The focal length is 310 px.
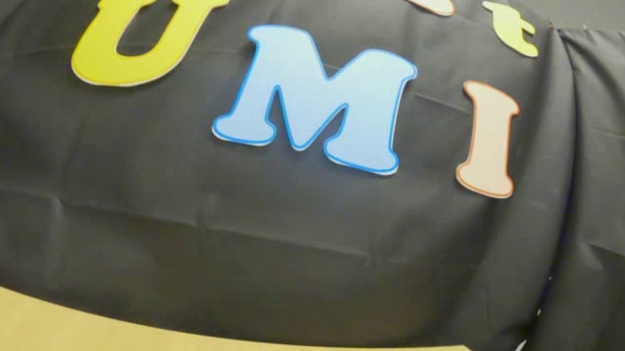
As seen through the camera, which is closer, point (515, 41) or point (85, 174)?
point (85, 174)

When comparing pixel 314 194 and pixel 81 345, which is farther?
pixel 314 194

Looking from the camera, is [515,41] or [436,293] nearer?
[436,293]

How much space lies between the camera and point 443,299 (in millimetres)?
725

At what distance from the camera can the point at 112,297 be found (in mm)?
535

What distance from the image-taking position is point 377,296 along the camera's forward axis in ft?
2.242

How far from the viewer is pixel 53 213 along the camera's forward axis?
0.521 metres

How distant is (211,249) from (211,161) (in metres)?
0.215

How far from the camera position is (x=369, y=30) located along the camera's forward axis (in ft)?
2.493

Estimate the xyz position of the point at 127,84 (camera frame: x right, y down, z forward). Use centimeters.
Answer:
(-42.8, -27.4, 61.4)

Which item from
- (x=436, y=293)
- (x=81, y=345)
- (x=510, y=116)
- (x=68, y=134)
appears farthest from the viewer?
(x=510, y=116)

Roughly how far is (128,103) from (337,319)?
2.513ft

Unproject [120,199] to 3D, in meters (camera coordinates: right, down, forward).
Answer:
(-0.414, 0.036, 0.578)

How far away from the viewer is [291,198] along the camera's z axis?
66.3 cm

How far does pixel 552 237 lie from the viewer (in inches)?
32.13

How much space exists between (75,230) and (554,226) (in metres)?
1.398

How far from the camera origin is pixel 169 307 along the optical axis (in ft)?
1.871

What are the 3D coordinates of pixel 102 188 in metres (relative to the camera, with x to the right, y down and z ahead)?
(-0.459, 0.003, 0.569)

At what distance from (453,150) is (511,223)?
32.4 cm

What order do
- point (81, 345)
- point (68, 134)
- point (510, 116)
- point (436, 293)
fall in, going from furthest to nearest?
point (510, 116) → point (436, 293) → point (68, 134) → point (81, 345)

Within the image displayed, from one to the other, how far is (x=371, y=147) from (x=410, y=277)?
14.86 inches

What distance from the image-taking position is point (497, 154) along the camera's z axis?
79.3 cm

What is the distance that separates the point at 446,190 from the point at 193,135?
2.055ft
